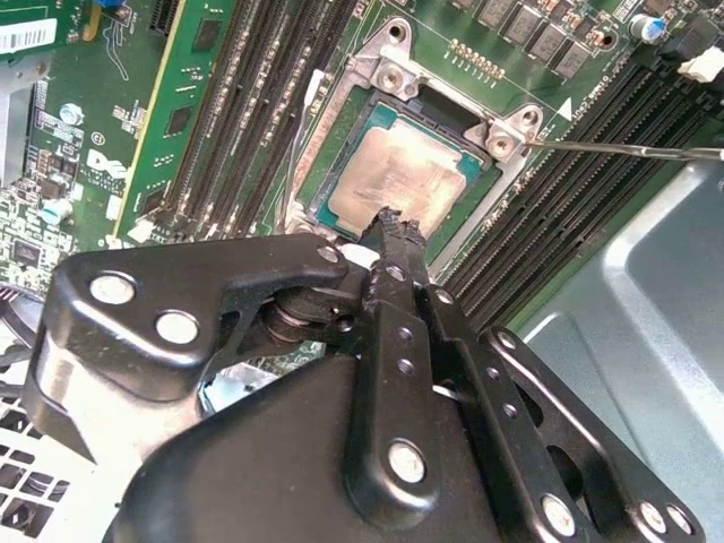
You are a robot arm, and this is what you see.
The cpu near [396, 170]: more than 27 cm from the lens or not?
no
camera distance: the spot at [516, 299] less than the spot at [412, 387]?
no
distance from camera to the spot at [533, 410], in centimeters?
Its depth is about 10.5 cm.
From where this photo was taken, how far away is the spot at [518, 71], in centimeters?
Somewhere near 15.2 cm.
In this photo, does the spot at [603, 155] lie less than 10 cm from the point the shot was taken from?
no
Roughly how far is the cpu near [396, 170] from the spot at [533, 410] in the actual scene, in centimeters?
It's about 9.7 cm.
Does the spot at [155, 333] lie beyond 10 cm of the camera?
no
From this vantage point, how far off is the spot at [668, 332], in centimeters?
Around 15.1 cm.
